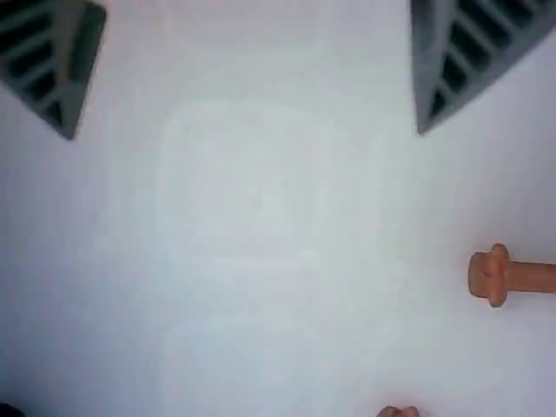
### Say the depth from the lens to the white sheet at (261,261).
26.8 cm or so.

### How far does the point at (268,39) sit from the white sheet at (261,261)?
Roughly 15.9 cm in a straight line.

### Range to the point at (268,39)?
28.7 cm.

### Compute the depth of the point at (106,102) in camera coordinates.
Maybe 28.0 cm.

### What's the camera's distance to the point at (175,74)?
It's about 28.3 cm away.

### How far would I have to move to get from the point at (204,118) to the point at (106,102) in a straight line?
Approximately 7.0 cm.

